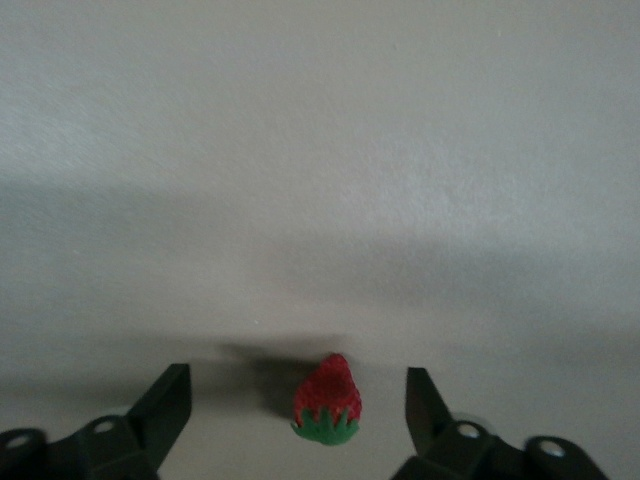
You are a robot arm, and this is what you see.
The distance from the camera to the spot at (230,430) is 18 centimetres.
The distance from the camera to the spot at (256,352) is 18 centimetres.
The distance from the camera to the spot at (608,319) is 21 centimetres.
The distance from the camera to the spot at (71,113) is 15 centimetres.
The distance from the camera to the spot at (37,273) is 16 centimetres.
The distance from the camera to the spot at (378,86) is 18 centimetres.
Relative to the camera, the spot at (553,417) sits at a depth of 21 centimetres.
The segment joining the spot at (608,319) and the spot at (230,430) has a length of 21 centimetres.
